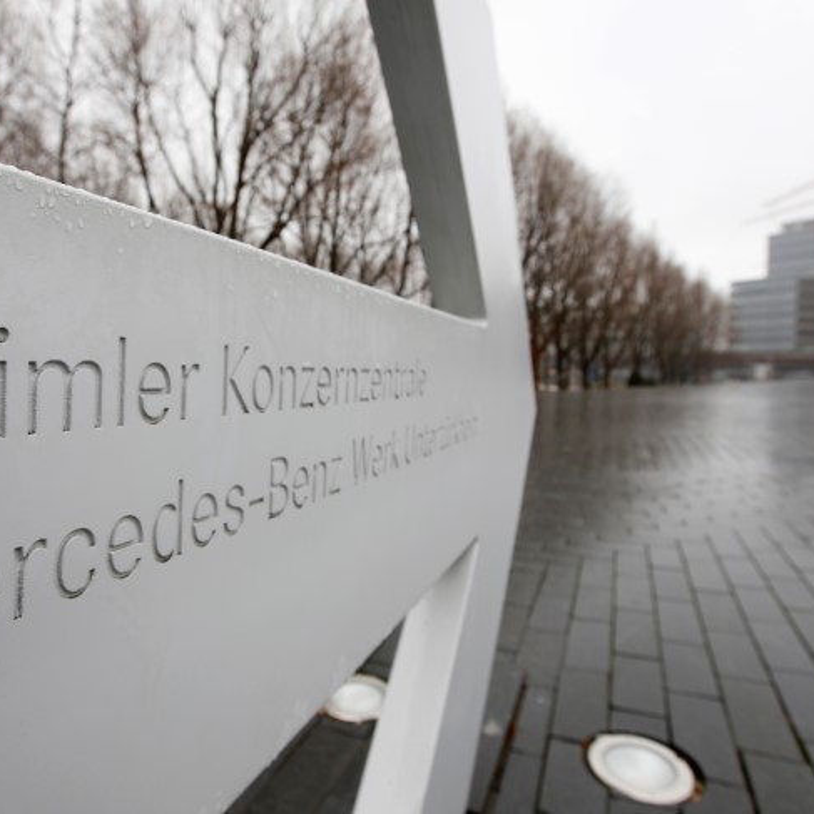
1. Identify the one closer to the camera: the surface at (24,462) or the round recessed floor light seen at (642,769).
Closer: the surface at (24,462)
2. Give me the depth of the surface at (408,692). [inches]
Depth: 57.9 in.
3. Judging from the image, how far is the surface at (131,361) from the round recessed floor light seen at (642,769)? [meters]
Close to 1.333 m.
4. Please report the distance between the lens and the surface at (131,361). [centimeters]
Approximately 125.1 cm.
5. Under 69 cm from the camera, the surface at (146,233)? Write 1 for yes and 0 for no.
0
